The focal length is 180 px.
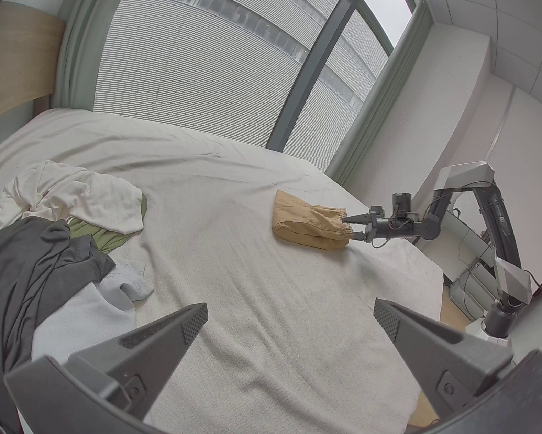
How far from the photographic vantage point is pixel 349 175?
1945mm

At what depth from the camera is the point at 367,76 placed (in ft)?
4.383

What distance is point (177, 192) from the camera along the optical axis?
425mm

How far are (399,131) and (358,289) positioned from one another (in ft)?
6.589

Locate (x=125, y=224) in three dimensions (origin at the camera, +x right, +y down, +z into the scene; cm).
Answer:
(-26.1, 1.3, 27.1)

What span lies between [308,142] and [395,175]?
1.041 m

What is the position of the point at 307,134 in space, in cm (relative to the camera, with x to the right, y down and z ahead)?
(32.6, -75.3, 150.8)

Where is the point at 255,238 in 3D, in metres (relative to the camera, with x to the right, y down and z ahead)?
(-0.036, 0.050, 0.408)

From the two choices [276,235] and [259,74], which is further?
[259,74]

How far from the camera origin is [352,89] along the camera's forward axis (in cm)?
137.7

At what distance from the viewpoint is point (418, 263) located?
2.280 feet

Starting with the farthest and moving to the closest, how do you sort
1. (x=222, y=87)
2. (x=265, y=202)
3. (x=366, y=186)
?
(x=366, y=186) → (x=222, y=87) → (x=265, y=202)

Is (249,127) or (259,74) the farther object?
(249,127)

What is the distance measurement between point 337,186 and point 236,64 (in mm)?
1143

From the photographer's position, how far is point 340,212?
1.760 feet

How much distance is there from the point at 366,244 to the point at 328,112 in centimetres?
136.5

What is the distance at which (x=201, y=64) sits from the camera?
0.861 metres

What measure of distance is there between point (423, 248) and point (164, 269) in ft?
9.075

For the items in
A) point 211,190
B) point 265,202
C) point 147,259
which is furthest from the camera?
point 265,202

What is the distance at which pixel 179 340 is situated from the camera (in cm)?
6.7

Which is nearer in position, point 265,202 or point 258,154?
point 265,202

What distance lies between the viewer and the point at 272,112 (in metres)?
1.318

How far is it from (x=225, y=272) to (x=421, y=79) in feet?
8.500
